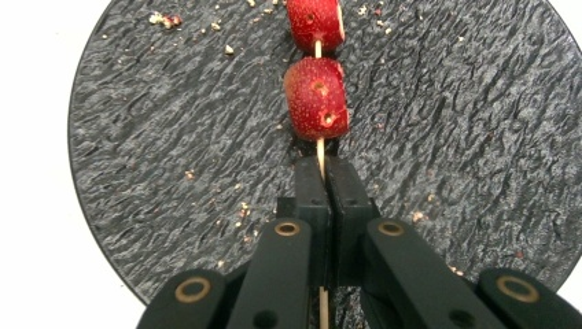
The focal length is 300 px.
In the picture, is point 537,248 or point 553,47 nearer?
point 537,248

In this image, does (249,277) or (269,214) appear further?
(269,214)

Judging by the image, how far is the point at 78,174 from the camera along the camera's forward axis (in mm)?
106

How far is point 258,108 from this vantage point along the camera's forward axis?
130 mm

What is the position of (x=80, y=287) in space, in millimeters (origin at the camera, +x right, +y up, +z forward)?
(-83, -48, 117)

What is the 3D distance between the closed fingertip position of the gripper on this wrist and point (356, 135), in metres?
0.031

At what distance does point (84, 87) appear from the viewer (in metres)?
0.118

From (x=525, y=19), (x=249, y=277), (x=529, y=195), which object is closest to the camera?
(x=249, y=277)

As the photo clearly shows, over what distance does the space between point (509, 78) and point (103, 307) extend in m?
0.193

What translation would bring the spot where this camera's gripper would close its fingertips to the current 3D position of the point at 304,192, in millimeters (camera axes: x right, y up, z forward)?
(-6, 0, -29)

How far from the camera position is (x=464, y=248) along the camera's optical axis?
108 millimetres

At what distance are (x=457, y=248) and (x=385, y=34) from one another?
100mm

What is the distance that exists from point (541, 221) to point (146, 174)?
14.7 centimetres

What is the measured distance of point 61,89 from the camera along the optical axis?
5.61 inches

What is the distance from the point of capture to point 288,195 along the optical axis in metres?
0.115

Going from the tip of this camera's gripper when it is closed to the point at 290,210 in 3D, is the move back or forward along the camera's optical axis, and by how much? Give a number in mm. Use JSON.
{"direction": "back", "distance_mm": 27}

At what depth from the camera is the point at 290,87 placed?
0.099 metres

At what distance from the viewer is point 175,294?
5.6 centimetres

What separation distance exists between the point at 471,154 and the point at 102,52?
159 mm

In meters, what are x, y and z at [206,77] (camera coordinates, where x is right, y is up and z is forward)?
(-0.038, 0.039, 0.132)

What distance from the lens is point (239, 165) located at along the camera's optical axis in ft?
0.397

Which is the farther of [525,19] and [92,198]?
[525,19]

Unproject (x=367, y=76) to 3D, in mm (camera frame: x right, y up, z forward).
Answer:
(35, 41, 136)

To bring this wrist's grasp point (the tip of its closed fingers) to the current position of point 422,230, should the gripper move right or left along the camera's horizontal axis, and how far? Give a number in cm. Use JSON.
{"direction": "right", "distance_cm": 4.0}

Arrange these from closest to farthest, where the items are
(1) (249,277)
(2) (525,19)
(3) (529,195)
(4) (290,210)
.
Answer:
(1) (249,277) → (4) (290,210) → (3) (529,195) → (2) (525,19)

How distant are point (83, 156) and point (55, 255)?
0.046 m

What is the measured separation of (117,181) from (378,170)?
10.1 cm
